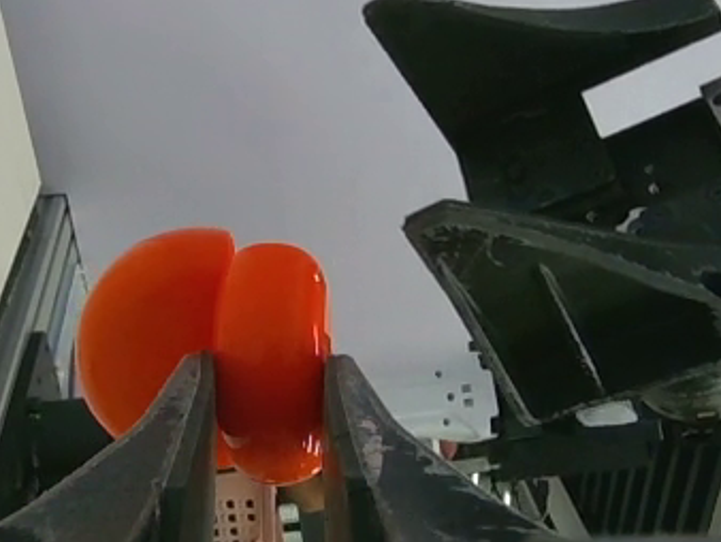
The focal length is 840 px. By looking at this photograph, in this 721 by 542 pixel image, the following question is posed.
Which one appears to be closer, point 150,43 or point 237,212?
point 150,43

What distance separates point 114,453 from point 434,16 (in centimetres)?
20.5

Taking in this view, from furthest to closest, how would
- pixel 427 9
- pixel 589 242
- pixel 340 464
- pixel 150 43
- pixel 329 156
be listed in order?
pixel 329 156 → pixel 150 43 → pixel 427 9 → pixel 589 242 → pixel 340 464

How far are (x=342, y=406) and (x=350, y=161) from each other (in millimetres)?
697

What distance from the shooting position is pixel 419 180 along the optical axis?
81.7 centimetres

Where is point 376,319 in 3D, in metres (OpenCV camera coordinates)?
(0.015, 0.050, 0.884)

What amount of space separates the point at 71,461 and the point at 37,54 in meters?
0.375

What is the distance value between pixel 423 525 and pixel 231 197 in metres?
0.740

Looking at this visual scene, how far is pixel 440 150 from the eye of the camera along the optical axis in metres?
0.807

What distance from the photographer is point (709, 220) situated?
10.20 inches

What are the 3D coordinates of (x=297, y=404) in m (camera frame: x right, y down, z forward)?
(-0.011, 0.022, 0.138)

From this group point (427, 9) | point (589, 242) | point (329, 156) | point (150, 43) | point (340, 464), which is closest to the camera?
point (340, 464)

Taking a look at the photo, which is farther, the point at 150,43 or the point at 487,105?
the point at 150,43

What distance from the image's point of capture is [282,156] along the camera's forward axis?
30.98 inches

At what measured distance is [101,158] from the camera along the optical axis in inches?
30.05

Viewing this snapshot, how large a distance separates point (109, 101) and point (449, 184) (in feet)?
1.091

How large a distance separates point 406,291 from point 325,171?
15.8cm

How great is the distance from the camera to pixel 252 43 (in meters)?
0.736

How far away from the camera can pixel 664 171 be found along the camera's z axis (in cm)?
29.4

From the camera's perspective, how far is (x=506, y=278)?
22.0cm

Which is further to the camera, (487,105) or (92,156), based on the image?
(92,156)

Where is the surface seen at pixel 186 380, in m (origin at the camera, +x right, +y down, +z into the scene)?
(-0.026, 0.016, 0.121)

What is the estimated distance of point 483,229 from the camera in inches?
8.15
